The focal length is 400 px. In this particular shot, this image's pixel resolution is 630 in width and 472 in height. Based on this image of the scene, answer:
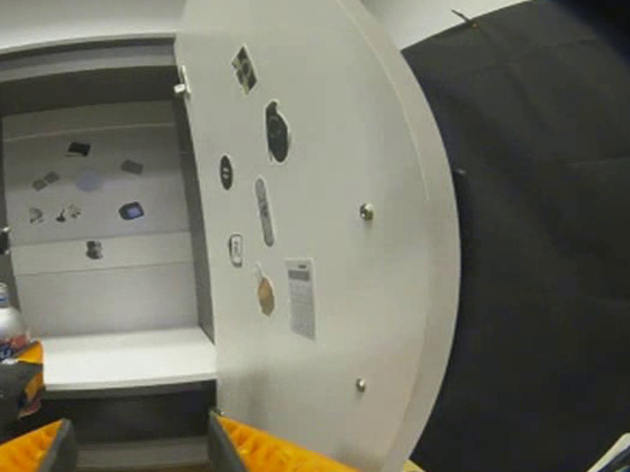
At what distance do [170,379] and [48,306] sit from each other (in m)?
0.34

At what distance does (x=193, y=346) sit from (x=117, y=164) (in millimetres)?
450

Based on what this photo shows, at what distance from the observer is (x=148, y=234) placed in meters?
0.74

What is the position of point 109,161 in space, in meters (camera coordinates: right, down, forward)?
(-0.408, -0.185, 0.692)

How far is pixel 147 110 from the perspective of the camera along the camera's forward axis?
0.75 meters

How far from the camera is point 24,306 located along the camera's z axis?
554 millimetres

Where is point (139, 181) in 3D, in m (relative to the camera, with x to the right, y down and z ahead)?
(-0.358, -0.137, 0.732)

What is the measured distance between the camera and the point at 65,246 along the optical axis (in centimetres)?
62.3

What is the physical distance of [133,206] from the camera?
722mm

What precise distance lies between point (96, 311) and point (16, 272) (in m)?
0.19

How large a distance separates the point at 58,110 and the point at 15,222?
0.945 ft

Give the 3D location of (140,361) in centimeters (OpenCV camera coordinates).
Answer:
(-26.4, 22.8, 52.5)

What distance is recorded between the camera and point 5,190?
543 mm

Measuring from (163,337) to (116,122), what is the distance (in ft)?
1.73

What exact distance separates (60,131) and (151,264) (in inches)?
14.85

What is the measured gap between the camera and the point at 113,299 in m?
0.68

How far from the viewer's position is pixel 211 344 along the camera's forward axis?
65.3cm

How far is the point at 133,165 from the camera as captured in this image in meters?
0.73
